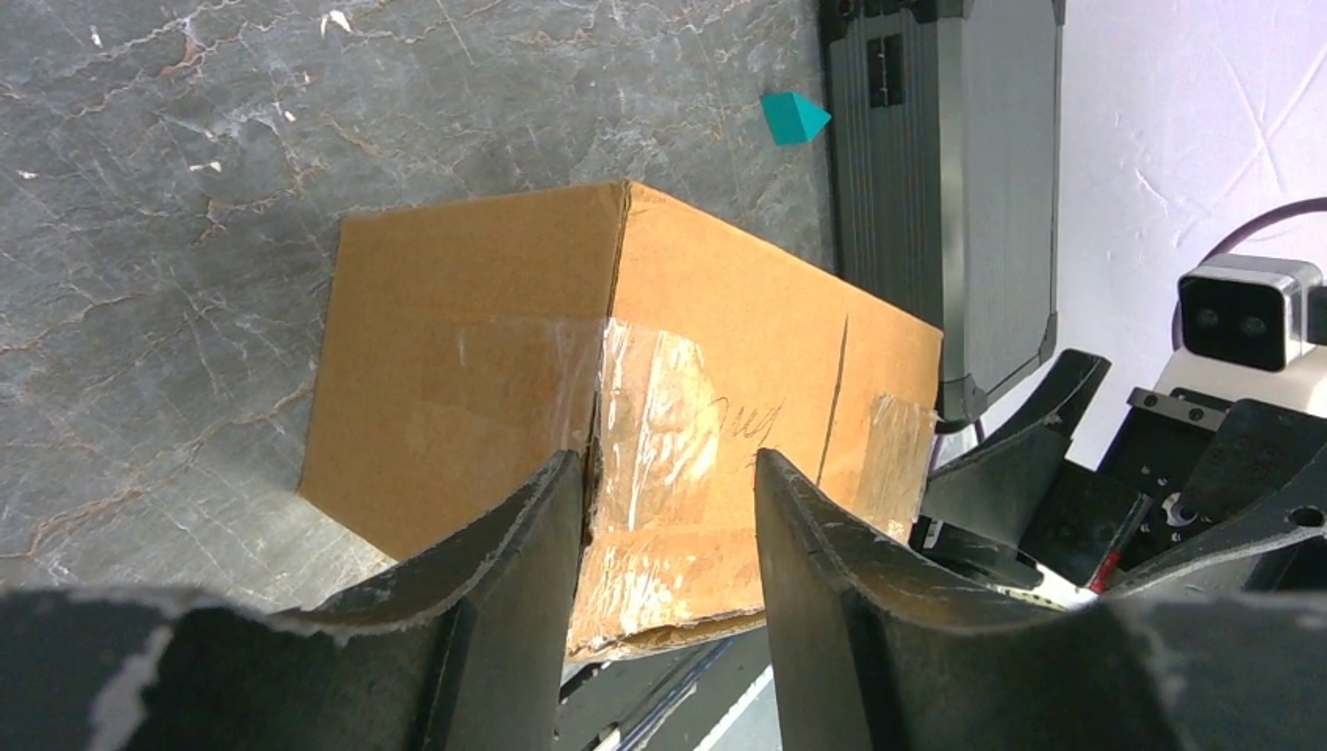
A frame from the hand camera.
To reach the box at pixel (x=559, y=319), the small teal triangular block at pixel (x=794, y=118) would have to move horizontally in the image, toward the left.
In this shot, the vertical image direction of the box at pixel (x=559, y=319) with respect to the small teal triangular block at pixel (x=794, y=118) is down.
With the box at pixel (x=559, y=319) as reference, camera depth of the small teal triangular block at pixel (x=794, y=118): farther.
